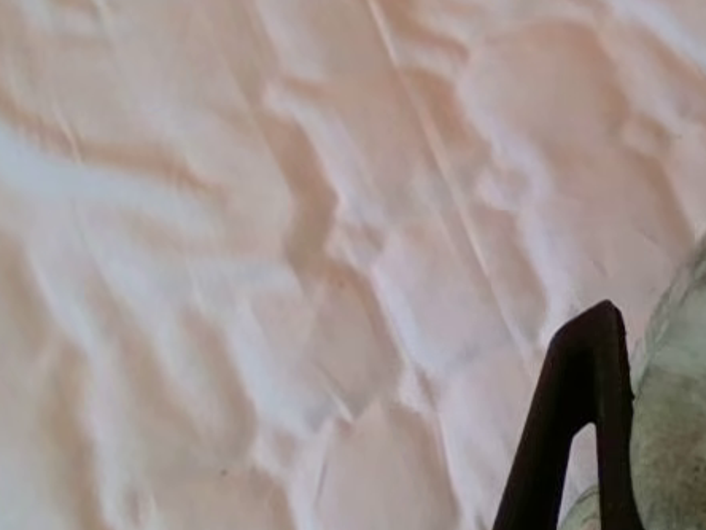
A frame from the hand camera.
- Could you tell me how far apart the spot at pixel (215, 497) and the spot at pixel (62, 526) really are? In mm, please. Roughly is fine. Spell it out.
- Sixty-one millimetres.
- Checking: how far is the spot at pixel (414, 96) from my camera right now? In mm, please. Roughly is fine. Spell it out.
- Four hundred fifty millimetres.
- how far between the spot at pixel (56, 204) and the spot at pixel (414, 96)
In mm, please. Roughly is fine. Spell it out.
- One hundred fifty-four millimetres.
